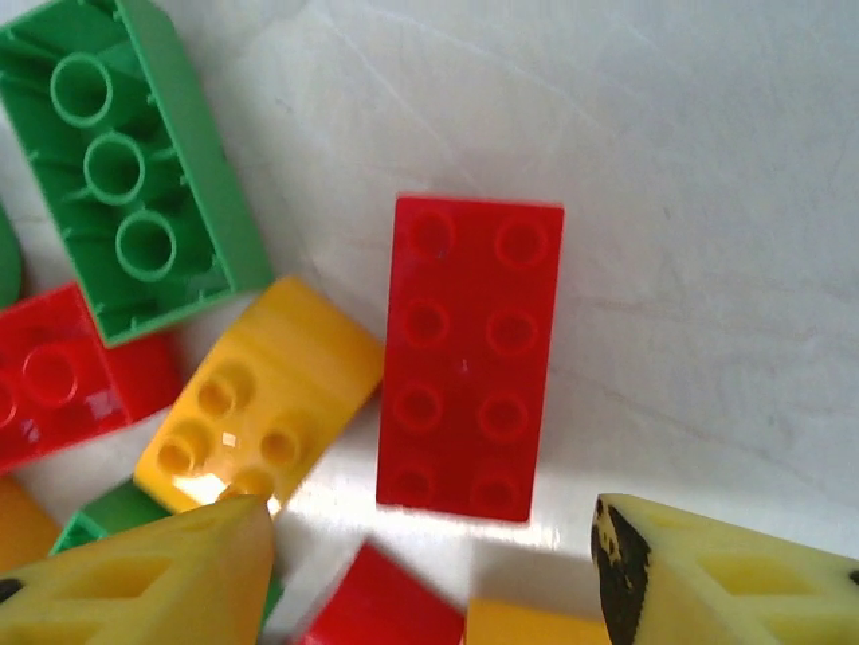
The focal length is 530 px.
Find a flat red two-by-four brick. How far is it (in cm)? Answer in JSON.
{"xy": [470, 356], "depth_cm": 10.0}
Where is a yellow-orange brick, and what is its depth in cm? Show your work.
Position in the image: (262, 397)
Opposite edges: (200, 366), (317, 459)
Size in pixels = √((317 − 200)² + (459 − 366)²) = 149 px
Actual size ≈ 3.0 cm
Depth = focal length × actual size / size in pixels = 530 × 3.0 / 149 = 10.7 cm
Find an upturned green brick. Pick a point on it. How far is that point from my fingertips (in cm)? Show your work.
Where the fingertips would meet: pixel (431, 523), depth ≈ 9.3 cm
Upturned green brick: pixel (128, 161), depth ≈ 10.6 cm
Forward = object depth − fingertip depth = 10.6 − 9.3 = 1.3 cm
Right of the fingertips ≈ -6.1 cm
Down from the fingertips ≈ -6.8 cm
Total distance = √(forward² + right² + down²) = √(1.3² + (-6.1)² + (-6.8)²) = 9.2 cm
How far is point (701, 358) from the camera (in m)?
0.114
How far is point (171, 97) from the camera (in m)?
0.101
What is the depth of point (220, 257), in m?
0.100
